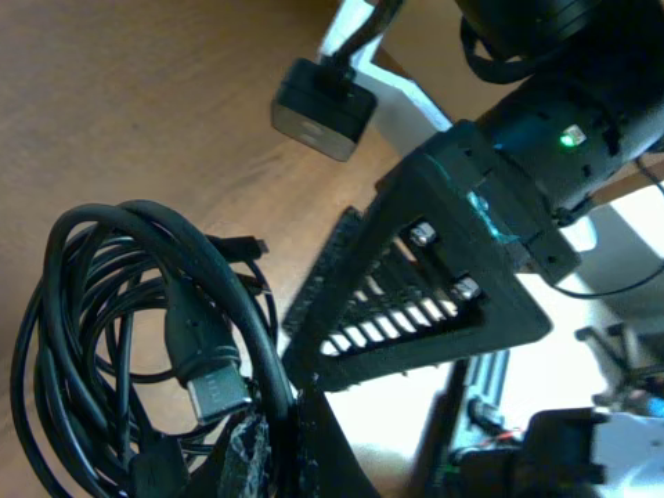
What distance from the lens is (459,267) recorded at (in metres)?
0.14

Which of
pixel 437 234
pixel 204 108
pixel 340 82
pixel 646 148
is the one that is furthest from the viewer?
pixel 204 108

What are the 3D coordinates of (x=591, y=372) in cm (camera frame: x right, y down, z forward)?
(121.4, 58.3, 220.8)

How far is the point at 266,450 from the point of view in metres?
0.07

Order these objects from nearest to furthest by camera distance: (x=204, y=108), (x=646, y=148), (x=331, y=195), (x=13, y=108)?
1. (x=646, y=148)
2. (x=13, y=108)
3. (x=204, y=108)
4. (x=331, y=195)

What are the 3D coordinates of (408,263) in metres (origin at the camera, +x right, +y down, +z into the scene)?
(0.023, 0.004, 0.141)

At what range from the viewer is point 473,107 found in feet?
2.58

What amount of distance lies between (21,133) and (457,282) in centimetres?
38.1

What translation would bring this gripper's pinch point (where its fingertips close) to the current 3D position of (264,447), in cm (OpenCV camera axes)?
(-0.1, -0.4, -2.7)

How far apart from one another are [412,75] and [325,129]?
0.66m

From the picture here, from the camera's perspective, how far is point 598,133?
0.18 metres

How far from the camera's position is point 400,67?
2.553 feet

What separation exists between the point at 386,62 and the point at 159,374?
63.0 centimetres

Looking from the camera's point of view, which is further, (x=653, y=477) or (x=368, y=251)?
(x=653, y=477)

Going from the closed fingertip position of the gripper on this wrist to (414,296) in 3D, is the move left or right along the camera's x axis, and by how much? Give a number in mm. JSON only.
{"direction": "right", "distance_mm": 35}

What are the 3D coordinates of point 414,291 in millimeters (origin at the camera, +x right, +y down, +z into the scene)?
(25, 13, 142)

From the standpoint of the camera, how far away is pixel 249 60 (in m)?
0.56

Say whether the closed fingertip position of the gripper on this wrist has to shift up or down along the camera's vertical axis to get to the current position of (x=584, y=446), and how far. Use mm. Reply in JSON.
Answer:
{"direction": "down", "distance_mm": 110}

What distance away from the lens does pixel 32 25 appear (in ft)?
1.31

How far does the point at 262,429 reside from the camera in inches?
2.83

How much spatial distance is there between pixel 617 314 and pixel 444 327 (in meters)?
2.79

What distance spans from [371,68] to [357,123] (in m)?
0.02

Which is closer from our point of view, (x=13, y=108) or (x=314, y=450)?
(x=314, y=450)

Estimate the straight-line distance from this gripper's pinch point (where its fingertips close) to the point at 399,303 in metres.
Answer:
0.06

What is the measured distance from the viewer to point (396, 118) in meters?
0.19

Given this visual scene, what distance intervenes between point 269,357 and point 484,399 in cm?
47.4

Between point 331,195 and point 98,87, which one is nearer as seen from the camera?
point 98,87
